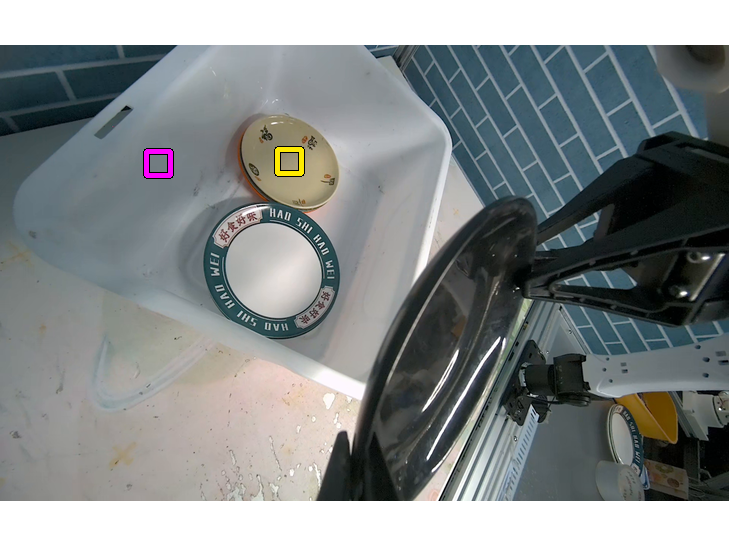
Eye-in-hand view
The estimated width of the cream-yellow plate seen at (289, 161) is 15 cm.
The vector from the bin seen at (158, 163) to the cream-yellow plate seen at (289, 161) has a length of 20 cm.
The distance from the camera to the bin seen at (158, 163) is 24 cm.
